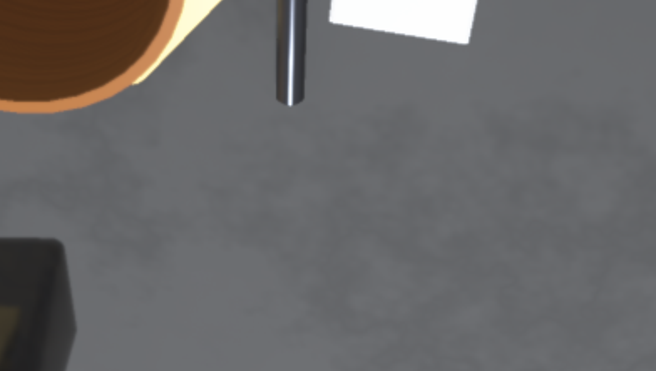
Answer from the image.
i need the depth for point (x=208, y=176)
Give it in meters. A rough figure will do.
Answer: 0.42
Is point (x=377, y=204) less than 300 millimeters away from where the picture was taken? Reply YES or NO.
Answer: NO.
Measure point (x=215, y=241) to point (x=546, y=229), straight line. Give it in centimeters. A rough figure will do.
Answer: 12
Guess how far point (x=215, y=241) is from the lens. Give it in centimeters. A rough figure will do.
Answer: 44
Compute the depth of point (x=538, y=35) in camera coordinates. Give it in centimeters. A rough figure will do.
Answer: 36
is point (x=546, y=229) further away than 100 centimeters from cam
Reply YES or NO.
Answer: NO.
